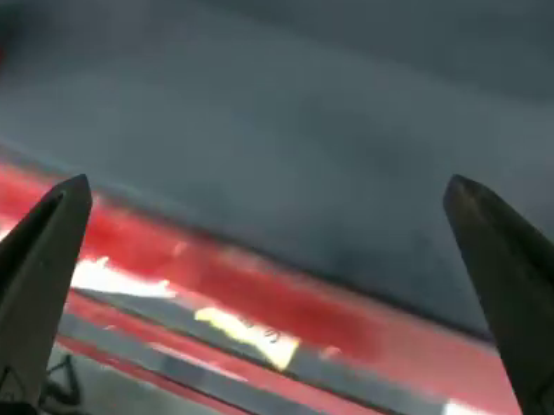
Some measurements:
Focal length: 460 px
Input: Estimate how far from the lens the spot at pixel <180, 96> is. [centimeters]
Output: 24
Input: 50 cm — is the spot at pixel <365, 203> closer than that to the camera? Return a boolean.
Output: True
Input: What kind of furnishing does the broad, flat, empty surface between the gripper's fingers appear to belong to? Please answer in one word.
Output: Shelf
Input: Guess how far the red shelf lip located at <246, 285> is from the lens. [centimeters]
Output: 21
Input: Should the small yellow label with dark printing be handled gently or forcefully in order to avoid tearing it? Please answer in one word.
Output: Gently
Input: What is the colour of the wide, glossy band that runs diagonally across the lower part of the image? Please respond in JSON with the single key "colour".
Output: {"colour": "red"}
